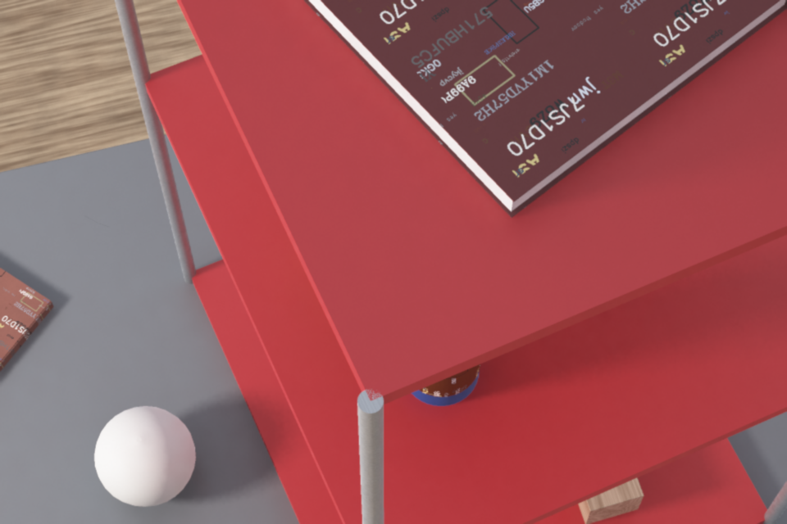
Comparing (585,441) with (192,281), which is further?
(192,281)

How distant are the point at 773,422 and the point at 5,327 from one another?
0.58 m

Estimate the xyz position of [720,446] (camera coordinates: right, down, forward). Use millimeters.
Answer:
(239, 135, 1304)

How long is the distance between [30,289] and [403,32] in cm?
67.5

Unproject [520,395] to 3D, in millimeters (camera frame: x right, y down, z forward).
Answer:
(72, 76, 1011)

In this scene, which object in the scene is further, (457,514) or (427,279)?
(457,514)

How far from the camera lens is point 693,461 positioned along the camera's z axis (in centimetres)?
130.0

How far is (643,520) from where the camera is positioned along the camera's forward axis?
1281mm

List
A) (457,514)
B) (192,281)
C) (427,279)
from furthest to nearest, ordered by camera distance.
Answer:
(192,281), (457,514), (427,279)

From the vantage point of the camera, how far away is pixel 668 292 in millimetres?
1038

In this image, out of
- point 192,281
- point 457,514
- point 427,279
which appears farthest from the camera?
point 192,281

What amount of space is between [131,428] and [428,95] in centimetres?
57.4

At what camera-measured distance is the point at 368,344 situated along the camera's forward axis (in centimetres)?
71.0

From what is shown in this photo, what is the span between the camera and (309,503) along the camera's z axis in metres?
1.28

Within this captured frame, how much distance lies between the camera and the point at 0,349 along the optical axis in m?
1.33

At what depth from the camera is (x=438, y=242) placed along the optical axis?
0.73 m

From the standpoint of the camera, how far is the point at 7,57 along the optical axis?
242.1 centimetres

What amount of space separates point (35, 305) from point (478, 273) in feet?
2.29

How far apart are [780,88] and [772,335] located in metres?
0.30

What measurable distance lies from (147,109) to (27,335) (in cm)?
29.5

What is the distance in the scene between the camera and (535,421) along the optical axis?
3.295ft

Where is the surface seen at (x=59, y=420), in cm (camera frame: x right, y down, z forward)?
(-24.8, 11.8, 132.2)

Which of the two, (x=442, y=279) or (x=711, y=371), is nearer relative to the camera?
(x=442, y=279)
